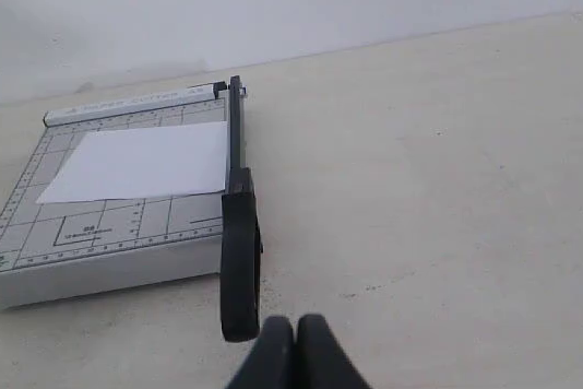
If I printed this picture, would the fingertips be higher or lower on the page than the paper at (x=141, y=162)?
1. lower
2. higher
1
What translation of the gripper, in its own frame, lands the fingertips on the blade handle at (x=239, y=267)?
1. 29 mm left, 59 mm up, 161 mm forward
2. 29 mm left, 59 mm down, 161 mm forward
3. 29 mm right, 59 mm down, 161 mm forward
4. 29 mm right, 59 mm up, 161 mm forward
2
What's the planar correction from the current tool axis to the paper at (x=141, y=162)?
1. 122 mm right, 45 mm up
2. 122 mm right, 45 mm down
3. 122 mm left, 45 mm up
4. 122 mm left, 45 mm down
4
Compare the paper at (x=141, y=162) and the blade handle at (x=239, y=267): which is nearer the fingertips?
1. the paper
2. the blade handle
2
